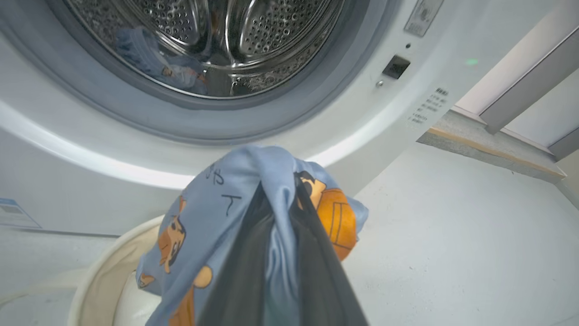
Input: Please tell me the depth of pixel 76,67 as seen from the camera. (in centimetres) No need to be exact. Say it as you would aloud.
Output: twenty centimetres
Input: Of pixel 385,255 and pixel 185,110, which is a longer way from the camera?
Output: pixel 385,255
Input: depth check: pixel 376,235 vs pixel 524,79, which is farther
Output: pixel 524,79
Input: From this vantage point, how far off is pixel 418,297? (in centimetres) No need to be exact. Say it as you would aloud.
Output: sixty centimetres
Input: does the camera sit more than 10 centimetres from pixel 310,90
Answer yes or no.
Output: yes
